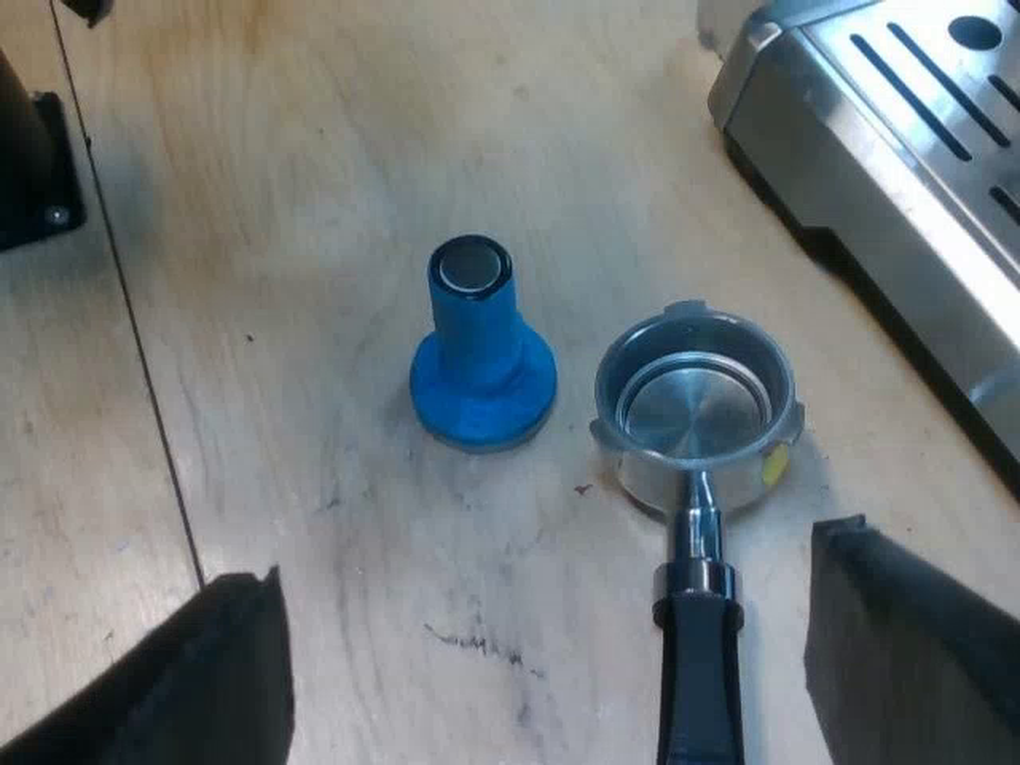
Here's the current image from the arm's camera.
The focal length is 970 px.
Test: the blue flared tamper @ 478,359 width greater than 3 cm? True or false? true
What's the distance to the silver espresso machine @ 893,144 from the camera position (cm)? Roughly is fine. 32 cm
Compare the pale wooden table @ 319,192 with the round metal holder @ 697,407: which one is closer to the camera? the round metal holder
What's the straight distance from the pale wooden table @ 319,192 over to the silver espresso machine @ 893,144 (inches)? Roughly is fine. 8 in
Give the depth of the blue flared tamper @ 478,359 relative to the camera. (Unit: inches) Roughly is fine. 12 in
